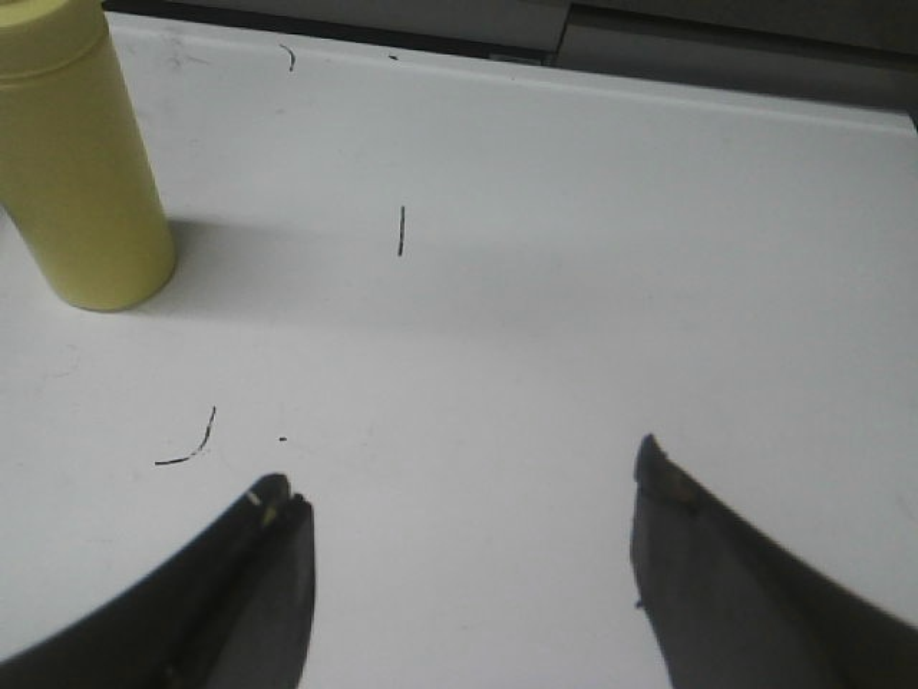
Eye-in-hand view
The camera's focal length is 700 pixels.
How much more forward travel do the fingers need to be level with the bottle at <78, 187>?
The bottle at <78, 187> lies ahead of the gripper tips, along the gripper axis, by 19.5 centimetres.

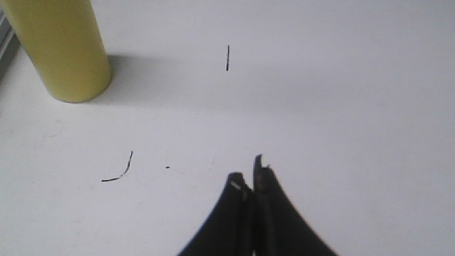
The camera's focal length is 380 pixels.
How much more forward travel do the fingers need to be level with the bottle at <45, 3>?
The bottle at <45, 3> lies ahead of the gripper tips, along the gripper axis, by 17.9 centimetres.

